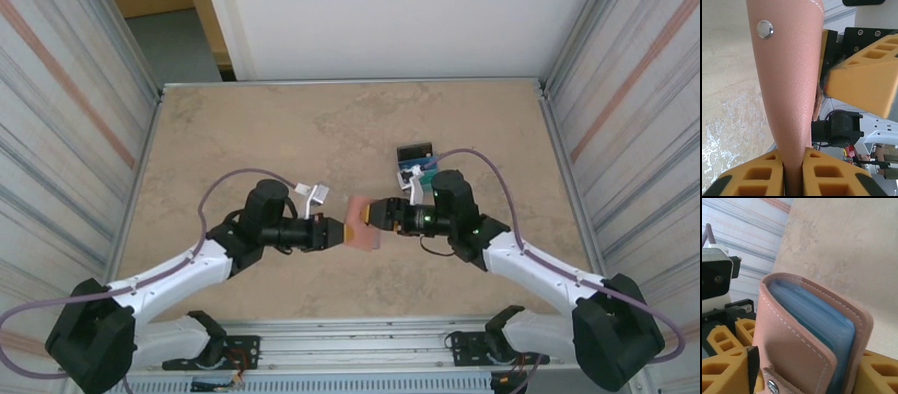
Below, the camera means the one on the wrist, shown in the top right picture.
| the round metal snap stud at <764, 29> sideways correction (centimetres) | left: 1.0 |
